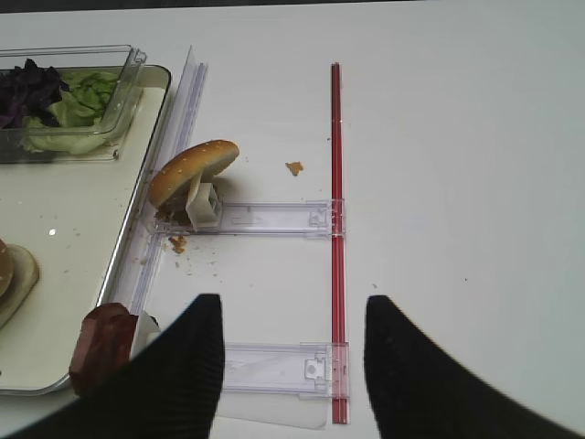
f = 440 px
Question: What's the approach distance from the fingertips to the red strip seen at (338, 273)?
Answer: ~22.9cm

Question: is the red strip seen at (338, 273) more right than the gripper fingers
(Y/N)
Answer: Y

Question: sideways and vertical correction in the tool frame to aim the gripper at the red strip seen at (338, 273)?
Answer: 3.8cm to the right / 11.7cm down

